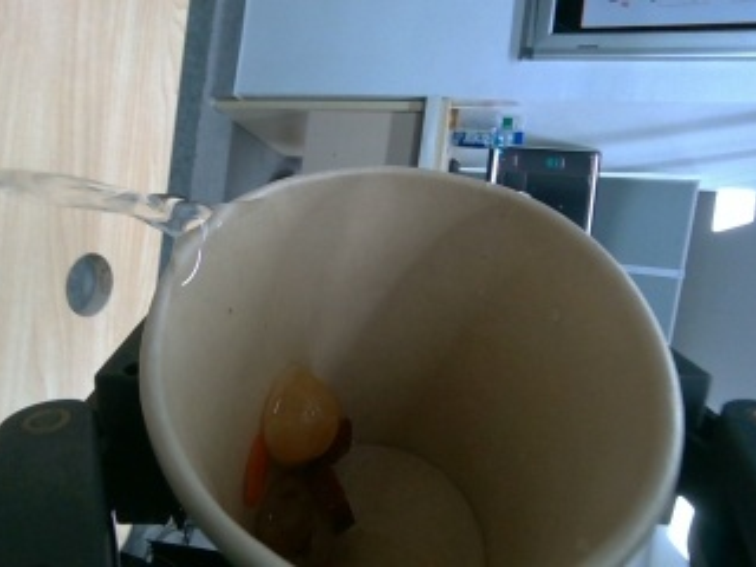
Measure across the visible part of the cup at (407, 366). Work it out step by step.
Physical size ≈ 7.2 cm
Edges: (142, 366), (672, 366)
Size in pixels = 672 - 142 = 530 px
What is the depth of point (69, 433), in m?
0.064
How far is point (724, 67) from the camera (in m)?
1.225
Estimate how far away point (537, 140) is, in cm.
166.6
